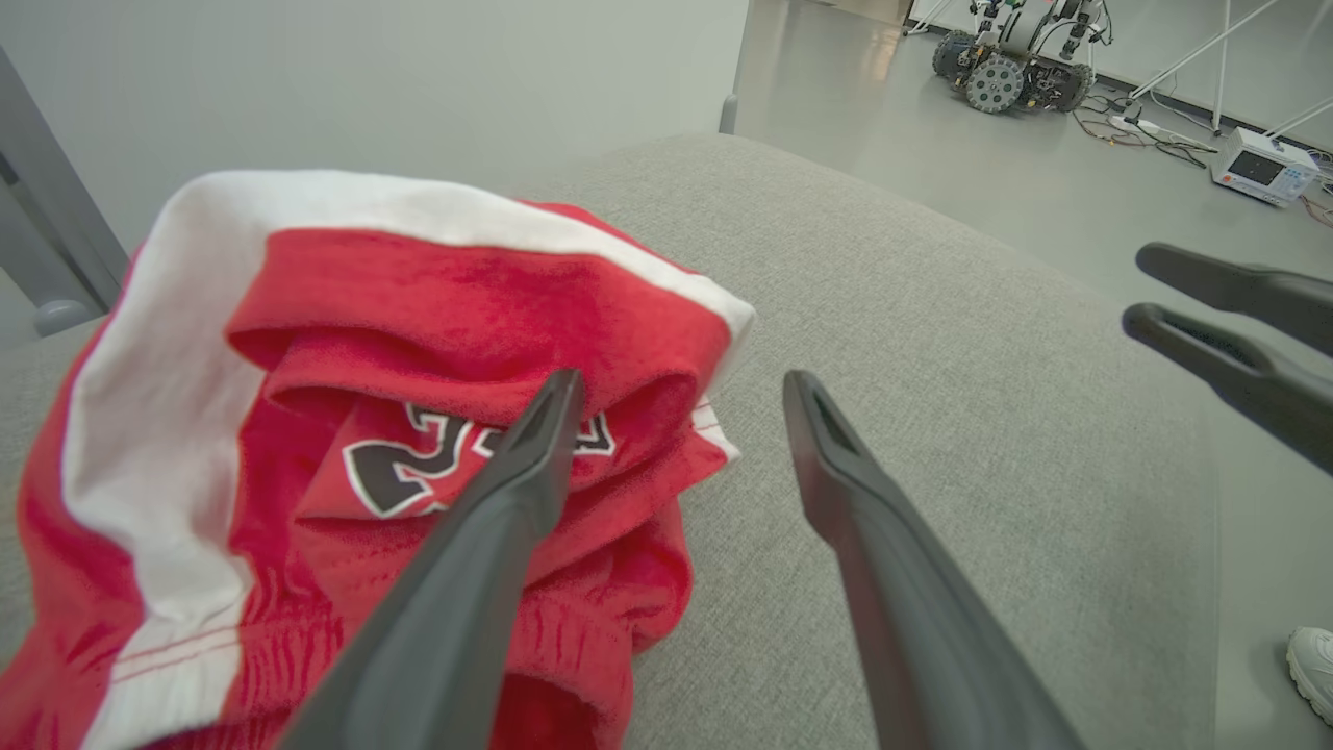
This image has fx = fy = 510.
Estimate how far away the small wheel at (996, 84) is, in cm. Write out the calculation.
Real size ≈ 20.8 cm
Endpoints: (972, 72), (1018, 95)
Size in pixels = √((1018 - 972)² + (95 - 72)²) = 51 px
Distance = focal length × real size / size in pixels = 510 × 20.8 / 51 = 208.0 cm
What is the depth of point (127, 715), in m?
0.08
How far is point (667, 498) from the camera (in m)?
0.11
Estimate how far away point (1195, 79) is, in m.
2.36
